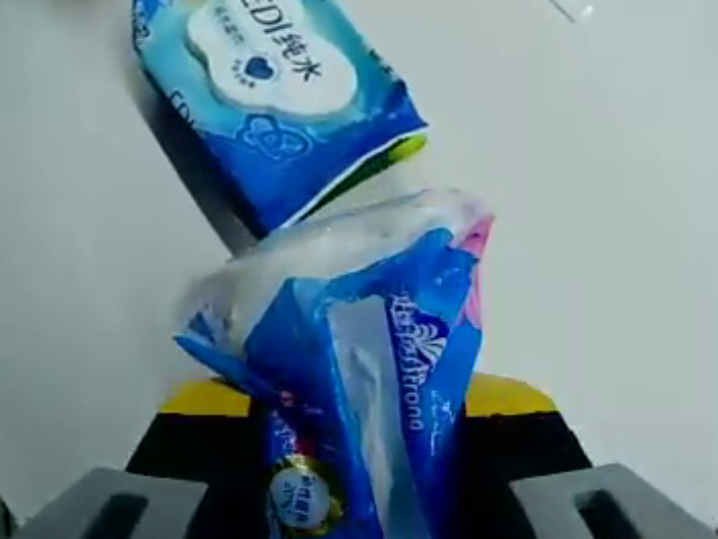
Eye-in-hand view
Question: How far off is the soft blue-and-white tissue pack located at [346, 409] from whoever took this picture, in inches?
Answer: around 3.0 in

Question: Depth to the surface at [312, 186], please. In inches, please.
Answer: around 7.2 in

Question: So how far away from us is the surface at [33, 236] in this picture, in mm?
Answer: around 193 mm

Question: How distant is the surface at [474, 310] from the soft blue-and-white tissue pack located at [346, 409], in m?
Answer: around 0.035 m

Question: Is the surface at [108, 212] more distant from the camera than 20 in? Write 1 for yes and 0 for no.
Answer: 0

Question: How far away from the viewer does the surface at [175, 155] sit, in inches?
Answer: around 8.7 in

